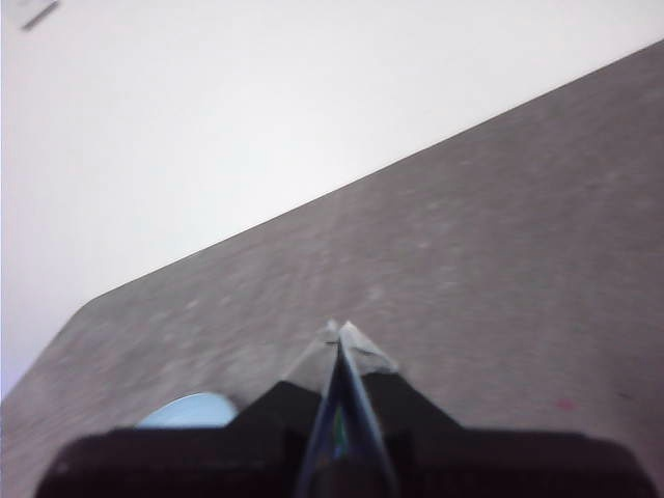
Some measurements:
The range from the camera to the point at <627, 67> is 636 millimetres.
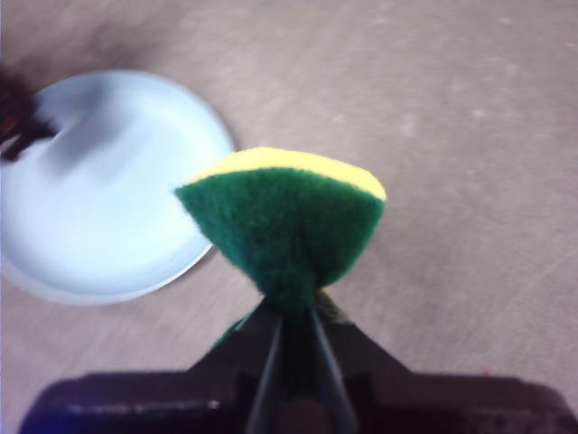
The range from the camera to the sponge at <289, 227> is 98 millimetres.
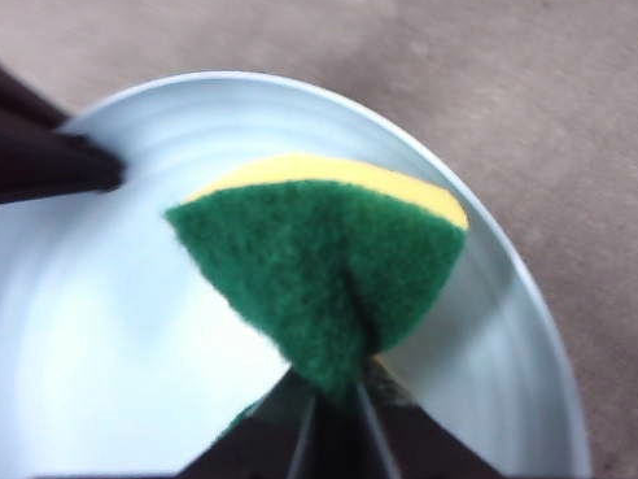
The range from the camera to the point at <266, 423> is 95 millimetres.
